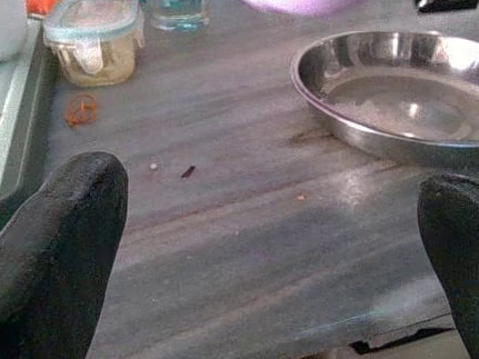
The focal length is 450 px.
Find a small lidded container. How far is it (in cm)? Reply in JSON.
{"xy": [93, 35], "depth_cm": 29.9}
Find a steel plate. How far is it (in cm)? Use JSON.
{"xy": [431, 96], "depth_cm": 29.4}
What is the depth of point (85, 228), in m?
0.07
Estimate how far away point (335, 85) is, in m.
0.29
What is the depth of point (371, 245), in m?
0.20
